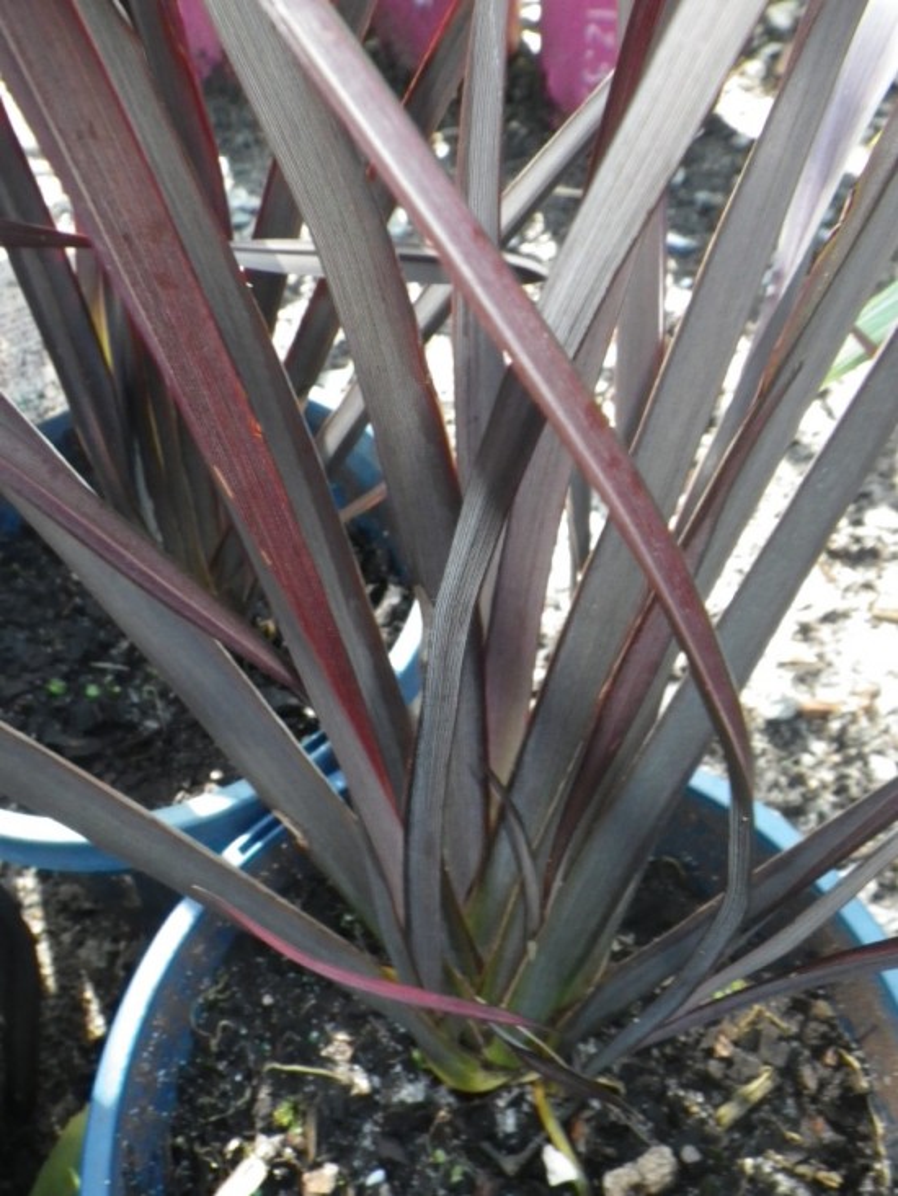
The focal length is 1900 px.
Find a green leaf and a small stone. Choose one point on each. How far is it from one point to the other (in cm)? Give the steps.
Green leaf: pixel (64, 1160), depth: about 51.5 cm
Small stone: pixel (644, 1175), depth: about 45.4 cm
Gap across the image: about 15.2 cm
Depth gap = 51.5 - 45.4 = 6.1 cm
Distance = sqrt(gap across the image^2 + depth gap^2) = sqrt(15.2^2 + 6.1^2) = 16.4 cm
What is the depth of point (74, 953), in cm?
60.1
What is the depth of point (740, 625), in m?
0.383
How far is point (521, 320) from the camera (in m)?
0.283
